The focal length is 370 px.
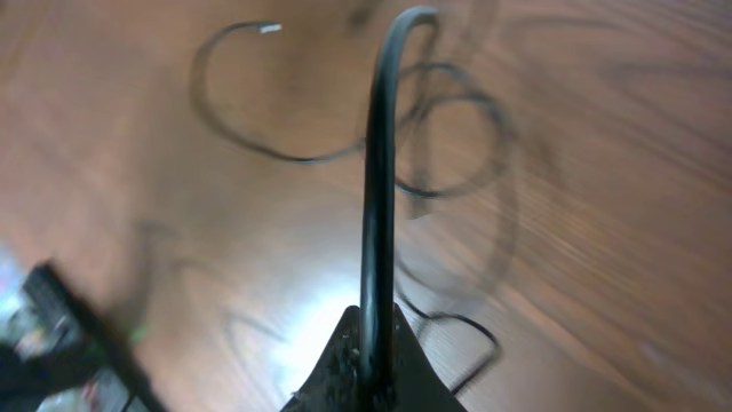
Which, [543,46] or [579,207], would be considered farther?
[543,46]

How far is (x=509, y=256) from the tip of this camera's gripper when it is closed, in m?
0.31

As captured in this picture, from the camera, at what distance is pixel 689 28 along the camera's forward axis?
33.0 cm

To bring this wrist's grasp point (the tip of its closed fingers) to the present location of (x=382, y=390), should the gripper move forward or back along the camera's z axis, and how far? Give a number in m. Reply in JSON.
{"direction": "back", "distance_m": 0.034}

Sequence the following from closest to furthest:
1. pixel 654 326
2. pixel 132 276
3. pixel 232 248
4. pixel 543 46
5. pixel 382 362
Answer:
1. pixel 382 362
2. pixel 654 326
3. pixel 543 46
4. pixel 232 248
5. pixel 132 276

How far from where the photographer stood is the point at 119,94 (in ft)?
1.98

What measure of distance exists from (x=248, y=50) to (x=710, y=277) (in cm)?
56.5

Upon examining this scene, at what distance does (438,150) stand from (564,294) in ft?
0.61

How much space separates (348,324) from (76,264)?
0.70m

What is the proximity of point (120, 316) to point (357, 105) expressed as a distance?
474 millimetres

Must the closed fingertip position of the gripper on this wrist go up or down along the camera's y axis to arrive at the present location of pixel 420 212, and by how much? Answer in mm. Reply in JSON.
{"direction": "up", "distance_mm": 26}

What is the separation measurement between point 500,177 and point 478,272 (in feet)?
0.33

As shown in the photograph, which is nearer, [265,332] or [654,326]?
[654,326]

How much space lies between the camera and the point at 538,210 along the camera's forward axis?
1.185 feet

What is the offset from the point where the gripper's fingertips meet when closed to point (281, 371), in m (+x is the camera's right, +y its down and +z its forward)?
(-0.097, 0.167, 0.352)

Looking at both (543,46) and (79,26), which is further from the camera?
(79,26)

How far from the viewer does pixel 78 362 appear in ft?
1.70

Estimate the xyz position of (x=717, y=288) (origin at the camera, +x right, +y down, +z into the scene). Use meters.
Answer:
(0.295, 0.070, 0.306)

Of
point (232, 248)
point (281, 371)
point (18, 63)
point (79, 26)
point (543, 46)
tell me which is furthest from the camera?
point (18, 63)

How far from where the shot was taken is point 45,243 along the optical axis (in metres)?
0.64

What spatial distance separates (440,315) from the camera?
38.5 cm

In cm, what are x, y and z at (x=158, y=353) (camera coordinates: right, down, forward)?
(-29.0, 21.1, 52.3)

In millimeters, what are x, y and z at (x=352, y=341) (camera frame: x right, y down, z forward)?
(-2, 28, 77)

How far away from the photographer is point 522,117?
14.75 inches

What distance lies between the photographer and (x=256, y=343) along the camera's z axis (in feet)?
1.52

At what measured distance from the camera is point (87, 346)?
0.54 m

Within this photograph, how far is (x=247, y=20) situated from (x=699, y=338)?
2.018ft
